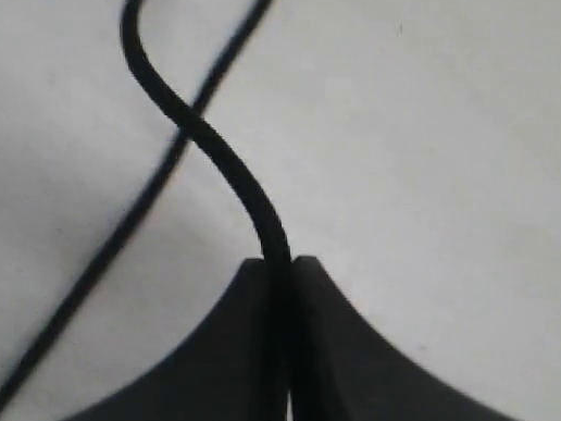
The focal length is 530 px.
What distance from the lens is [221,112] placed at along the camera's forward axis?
23.5 centimetres

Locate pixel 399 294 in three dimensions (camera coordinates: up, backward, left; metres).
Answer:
(-0.039, -0.257, -0.056)

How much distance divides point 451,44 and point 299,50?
0.081m

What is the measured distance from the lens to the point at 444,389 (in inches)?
2.73

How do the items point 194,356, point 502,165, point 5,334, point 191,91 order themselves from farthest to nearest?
point 502,165 → point 191,91 → point 5,334 → point 194,356

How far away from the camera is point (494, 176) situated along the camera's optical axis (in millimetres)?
273

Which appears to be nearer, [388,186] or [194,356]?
[194,356]

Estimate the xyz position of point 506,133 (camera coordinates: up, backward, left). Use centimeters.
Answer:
(3.9, -27.6, -11.4)

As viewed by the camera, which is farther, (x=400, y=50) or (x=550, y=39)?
(x=550, y=39)

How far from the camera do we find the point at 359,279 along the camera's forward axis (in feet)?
0.825

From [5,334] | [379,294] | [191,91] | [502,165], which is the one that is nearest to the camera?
[5,334]

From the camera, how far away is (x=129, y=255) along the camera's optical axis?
0.731 feet

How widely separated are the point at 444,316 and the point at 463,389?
3.6 cm

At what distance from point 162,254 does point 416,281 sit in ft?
0.394

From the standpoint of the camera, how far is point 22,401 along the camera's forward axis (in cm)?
21.1

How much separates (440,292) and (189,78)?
6.08 inches

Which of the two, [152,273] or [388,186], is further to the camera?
[388,186]

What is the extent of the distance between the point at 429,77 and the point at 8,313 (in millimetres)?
215

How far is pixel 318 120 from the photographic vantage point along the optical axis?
0.247 meters

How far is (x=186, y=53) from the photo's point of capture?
9.09 inches

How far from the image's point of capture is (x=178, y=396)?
65mm

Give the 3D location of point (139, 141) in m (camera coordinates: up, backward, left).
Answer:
(0.029, -0.225, 0.060)

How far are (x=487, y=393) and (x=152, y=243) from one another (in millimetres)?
175
